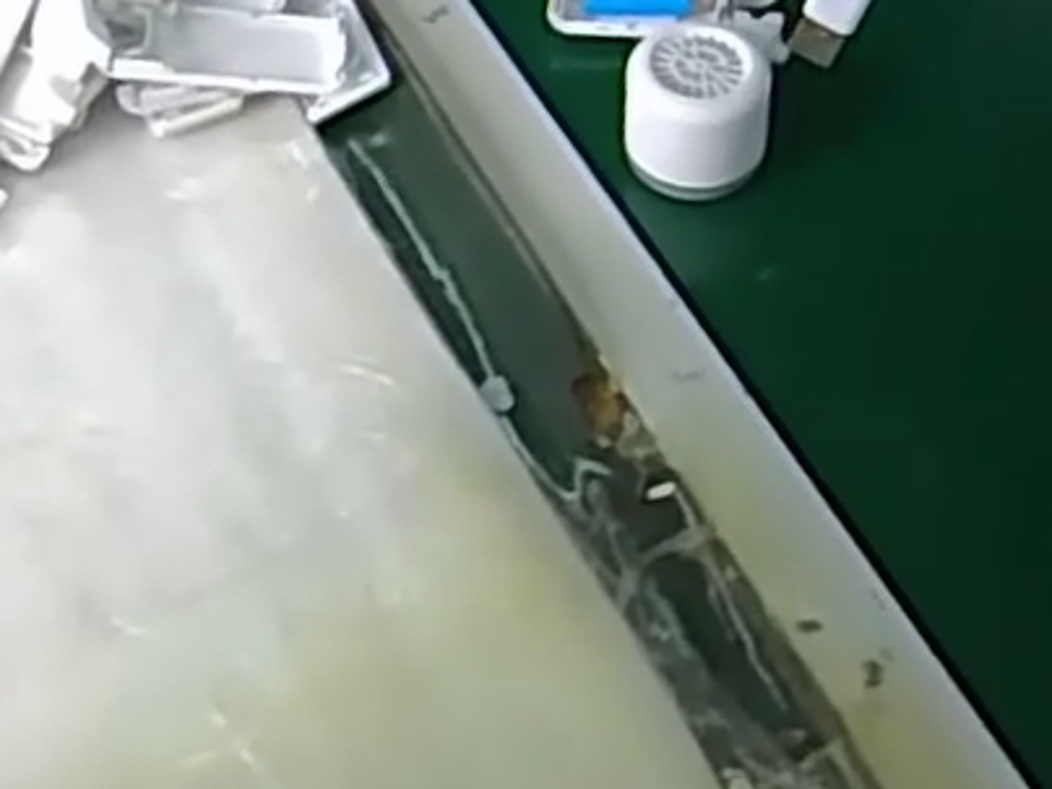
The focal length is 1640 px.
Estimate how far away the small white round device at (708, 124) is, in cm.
68.2
